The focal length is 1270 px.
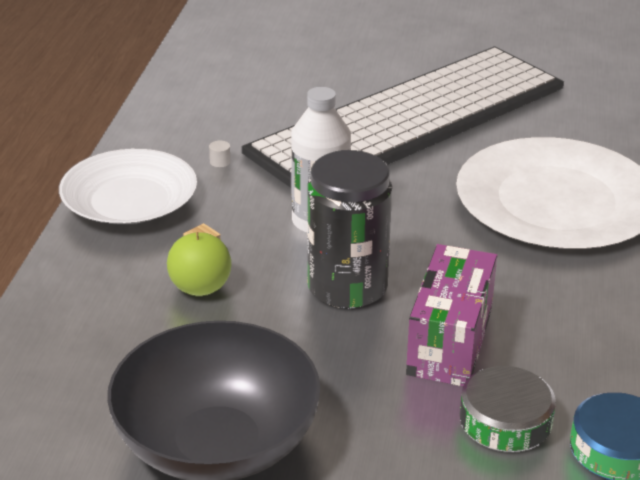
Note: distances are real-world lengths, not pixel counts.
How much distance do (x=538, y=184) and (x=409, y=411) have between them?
42.2cm

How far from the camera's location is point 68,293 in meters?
1.327

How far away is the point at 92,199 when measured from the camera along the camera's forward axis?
1.464 meters

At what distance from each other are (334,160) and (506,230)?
9.57 inches

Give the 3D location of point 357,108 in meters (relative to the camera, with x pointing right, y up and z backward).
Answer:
(0.048, 0.167, -1.615)

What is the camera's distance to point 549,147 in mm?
1549

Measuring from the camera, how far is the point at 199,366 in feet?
3.931

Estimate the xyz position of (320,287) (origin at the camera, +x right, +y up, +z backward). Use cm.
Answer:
(0.1, -4.9, -130.0)

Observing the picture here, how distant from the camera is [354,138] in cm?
155.4

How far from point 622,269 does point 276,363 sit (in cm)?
41.6

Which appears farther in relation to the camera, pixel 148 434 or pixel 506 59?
pixel 506 59

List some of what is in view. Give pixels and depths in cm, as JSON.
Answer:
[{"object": "plate", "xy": [127, 186], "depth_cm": 148.7}, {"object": "cylinder", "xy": [219, 153], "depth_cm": 151.9}]

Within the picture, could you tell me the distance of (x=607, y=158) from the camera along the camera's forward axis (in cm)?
152.8

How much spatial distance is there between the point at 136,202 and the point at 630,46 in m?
0.768

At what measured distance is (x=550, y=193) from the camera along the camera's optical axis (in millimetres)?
1480

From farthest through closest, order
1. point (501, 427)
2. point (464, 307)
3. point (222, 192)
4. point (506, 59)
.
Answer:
point (506, 59)
point (222, 192)
point (464, 307)
point (501, 427)

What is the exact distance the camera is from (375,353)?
1251 mm

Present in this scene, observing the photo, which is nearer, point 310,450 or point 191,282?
point 310,450
